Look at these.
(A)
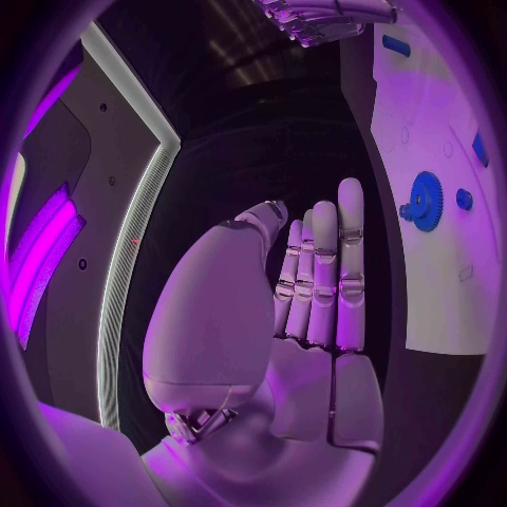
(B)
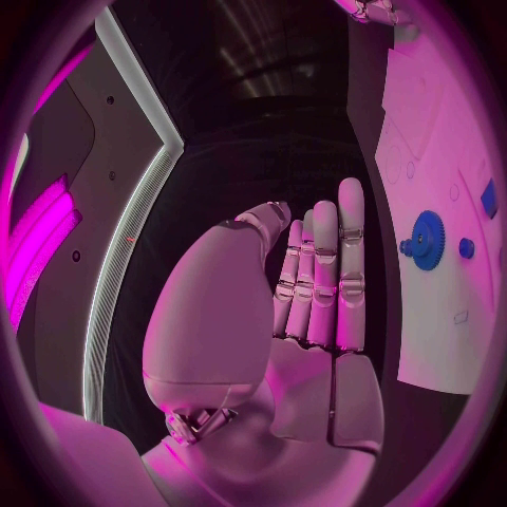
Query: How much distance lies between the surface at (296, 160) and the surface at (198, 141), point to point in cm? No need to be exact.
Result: 114 centimetres
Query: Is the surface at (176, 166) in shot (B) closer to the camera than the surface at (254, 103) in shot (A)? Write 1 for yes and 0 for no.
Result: 0
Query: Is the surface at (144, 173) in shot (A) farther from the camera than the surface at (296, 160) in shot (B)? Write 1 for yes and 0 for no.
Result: 1
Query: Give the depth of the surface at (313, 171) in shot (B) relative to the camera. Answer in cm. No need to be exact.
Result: 73 centimetres
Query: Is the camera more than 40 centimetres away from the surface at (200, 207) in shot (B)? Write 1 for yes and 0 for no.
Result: 1
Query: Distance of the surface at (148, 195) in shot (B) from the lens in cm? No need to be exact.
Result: 114 centimetres
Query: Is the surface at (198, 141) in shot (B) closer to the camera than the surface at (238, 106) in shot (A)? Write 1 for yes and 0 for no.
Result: 0
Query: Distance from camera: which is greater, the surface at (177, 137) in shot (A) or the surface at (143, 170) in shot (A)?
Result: the surface at (177, 137) in shot (A)
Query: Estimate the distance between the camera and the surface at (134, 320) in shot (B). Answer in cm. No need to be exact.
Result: 82 centimetres
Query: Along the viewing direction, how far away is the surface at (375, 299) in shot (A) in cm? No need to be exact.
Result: 43 centimetres
